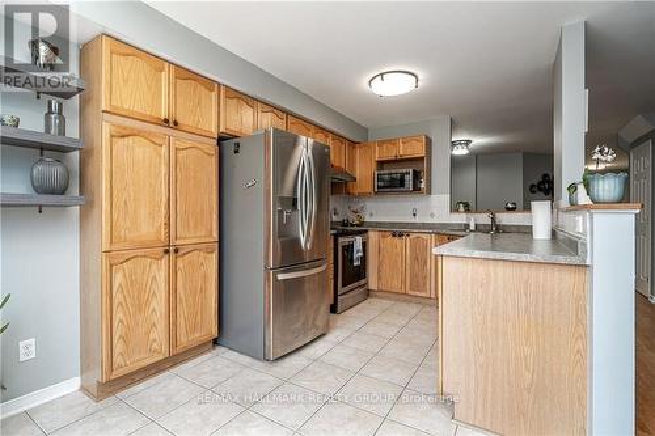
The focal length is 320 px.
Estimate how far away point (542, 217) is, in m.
2.342
